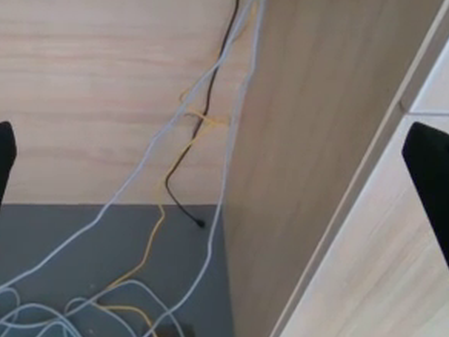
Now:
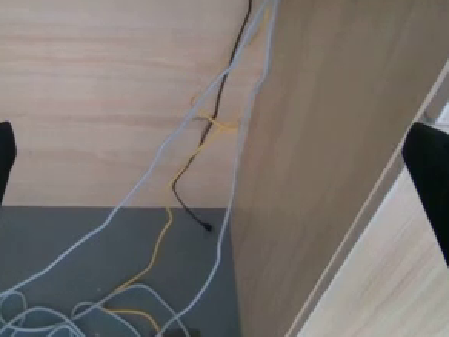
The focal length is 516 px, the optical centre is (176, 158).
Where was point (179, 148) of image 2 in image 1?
[170, 145]
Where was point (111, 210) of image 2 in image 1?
[101, 207]
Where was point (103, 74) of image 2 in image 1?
[94, 71]
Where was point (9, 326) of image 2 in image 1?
[3, 323]
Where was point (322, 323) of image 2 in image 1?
[308, 315]
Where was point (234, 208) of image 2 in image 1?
[225, 204]
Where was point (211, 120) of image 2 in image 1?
[202, 116]
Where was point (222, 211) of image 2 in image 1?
[213, 207]
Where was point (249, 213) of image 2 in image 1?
[240, 208]
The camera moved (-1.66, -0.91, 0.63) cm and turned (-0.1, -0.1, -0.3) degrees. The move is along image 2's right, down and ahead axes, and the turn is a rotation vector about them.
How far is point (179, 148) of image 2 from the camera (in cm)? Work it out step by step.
In image 1: (170, 145)
Lens distortion: small
Corrected for the turn = (170, 145) rotated by (0.1, 0.1, 0.3) degrees = (171, 144)
Parallax in x = 171 - 179 = -8 px, too small to triangulate
Estimated depth ~ 113.5 cm
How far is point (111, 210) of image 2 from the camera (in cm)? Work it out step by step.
In image 1: (101, 207)
Lens distortion: small
Corrected for the turn = (101, 207) rotated by (0.1, 0.1, 0.3) degrees = (102, 206)
Parallax in x = 102 - 111 = -9 px, too small to triangulate
Estimated depth ~ 127.6 cm
